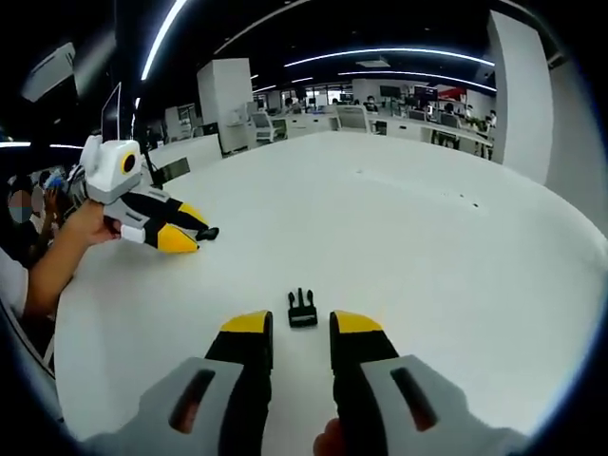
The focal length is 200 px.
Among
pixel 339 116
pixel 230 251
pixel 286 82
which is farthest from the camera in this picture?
pixel 286 82

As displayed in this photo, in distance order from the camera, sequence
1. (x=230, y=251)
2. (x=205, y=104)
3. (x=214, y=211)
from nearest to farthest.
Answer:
(x=230, y=251), (x=214, y=211), (x=205, y=104)

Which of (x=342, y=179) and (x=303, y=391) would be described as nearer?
(x=303, y=391)

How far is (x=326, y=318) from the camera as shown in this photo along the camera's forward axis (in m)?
0.136

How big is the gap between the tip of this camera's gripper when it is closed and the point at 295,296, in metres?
0.032

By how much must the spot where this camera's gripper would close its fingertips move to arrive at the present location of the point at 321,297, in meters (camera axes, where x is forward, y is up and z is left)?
(0.024, 0.000, -0.003)

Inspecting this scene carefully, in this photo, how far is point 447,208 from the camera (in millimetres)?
240

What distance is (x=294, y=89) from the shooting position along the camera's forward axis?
186.38 inches

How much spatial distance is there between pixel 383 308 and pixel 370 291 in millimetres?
20

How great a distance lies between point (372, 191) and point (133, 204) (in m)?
0.357

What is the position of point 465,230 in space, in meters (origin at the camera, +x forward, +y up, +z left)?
(0.195, -0.003, -0.207)

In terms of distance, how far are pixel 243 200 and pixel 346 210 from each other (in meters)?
0.166

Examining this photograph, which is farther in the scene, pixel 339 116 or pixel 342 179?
pixel 339 116

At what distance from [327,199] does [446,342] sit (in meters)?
0.236

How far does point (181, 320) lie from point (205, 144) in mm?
2092

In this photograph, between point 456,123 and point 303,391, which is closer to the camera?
point 303,391

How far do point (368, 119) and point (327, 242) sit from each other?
7.874 ft

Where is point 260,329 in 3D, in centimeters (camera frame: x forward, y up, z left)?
(9.0, -5.1, 2.1)

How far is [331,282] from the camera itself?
0.539 feet

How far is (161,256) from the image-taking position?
0.698ft

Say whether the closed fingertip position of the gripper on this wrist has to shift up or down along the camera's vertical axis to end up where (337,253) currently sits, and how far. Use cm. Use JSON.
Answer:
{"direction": "up", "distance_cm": 3.1}

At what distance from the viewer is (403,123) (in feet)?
6.111

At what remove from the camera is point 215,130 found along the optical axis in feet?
13.679

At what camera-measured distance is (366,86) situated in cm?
426.3

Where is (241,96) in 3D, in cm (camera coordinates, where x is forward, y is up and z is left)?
(403.0, 326.9, 152.6)

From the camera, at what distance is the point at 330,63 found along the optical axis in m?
4.053

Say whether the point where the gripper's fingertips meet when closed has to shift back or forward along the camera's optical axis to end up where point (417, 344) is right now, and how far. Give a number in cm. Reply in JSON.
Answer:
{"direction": "back", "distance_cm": 2.3}
